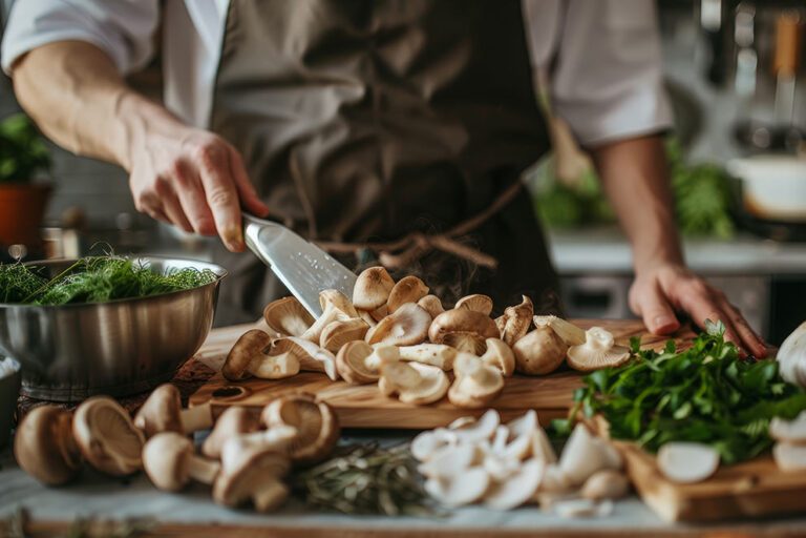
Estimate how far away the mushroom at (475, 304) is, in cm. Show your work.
Edges: (455, 302), (492, 310)
Real size ≈ 5.2 cm
Apparent size = √((492 - 455)² + (310 - 302)²) = 38 px
Focal length ≈ 740 px
Depth = focal length · real size / apparent size = 740 · 5.2 / 38 = 101.3 cm
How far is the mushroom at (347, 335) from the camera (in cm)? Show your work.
Edges: (319, 345), (366, 322)
Real size ≈ 7.1 cm
Apparent size = √((366 - 319)² + (345 - 322)²) = 52 px
Depth = focal length · real size / apparent size = 740 · 7.1 / 52 = 101.0 cm
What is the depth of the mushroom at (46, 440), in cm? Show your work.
Edges: (46, 404), (47, 485)
Real size ≈ 8.1 cm
Apparent size = √((47 - 46)² + (485 - 404)²) = 81 px
Depth = focal length · real size / apparent size = 740 · 8.1 / 81 = 74.0 cm
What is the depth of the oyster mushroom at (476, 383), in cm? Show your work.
Edges: (451, 384), (505, 383)
Real size ≈ 6.2 cm
Apparent size = √((505 - 451)² + (384 - 383)²) = 54 px
Depth = focal length · real size / apparent size = 740 · 6.2 / 54 = 85.0 cm
